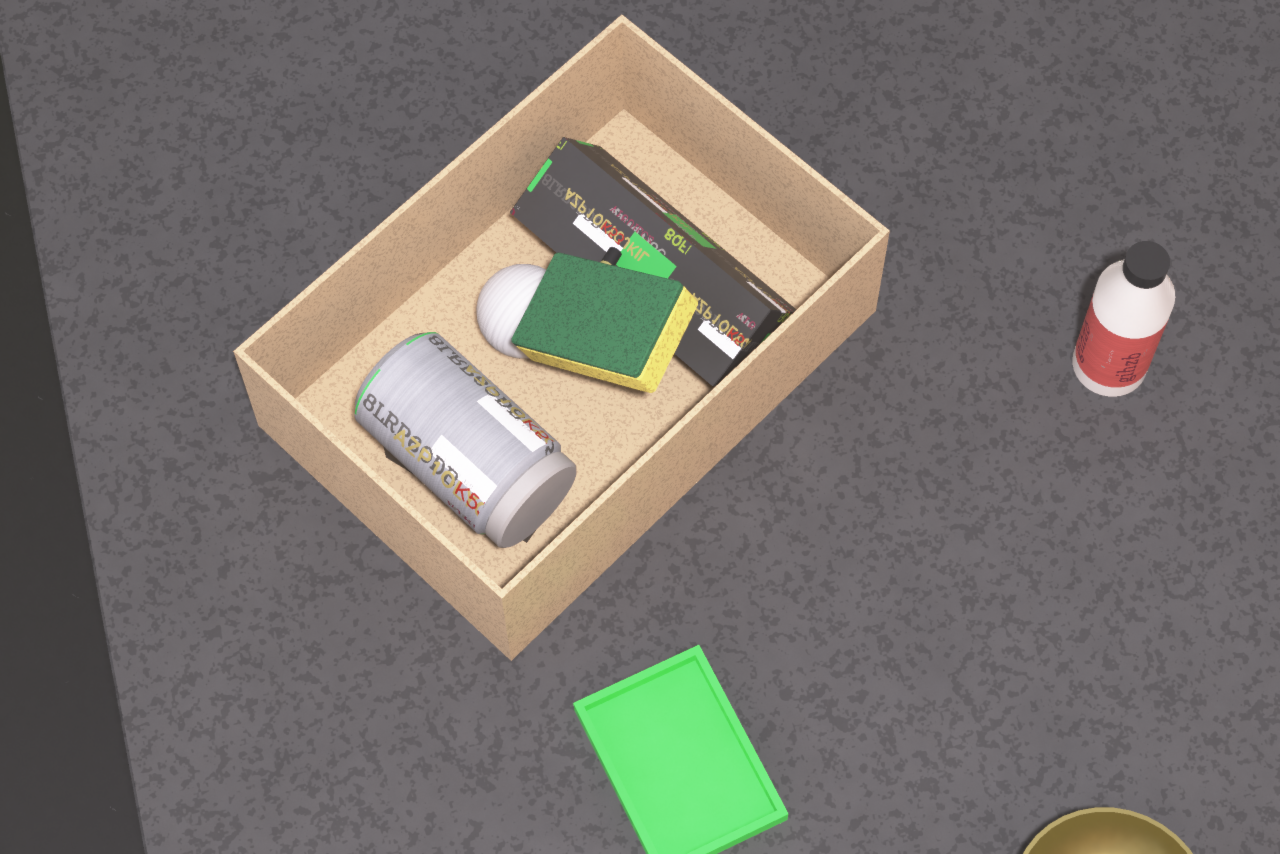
[request] Camera distance of the tray at x=680, y=759? No need to be exact. Answer in a sentence.
[reply] The distance from the camera to the tray at x=680, y=759 is 1.7 m.
[request] Depth to the sponge at x=605, y=321, please. No need to be exact. Answer in a sentence.
[reply] By my estimate, the sponge at x=605, y=321 is 1.7 m from the camera.
[request] Which has the lower depth value, the surface at x=764, y=132 or the surface at x=108, y=698? Answer in a sentence.
[reply] Of the surface at x=764, y=132 and the surface at x=108, y=698, the camera is closer to the surface at x=764, y=132.
[request] Quick sanity check: the box at x=652, y=241 more than 4 m out from the camera?
[reply] no
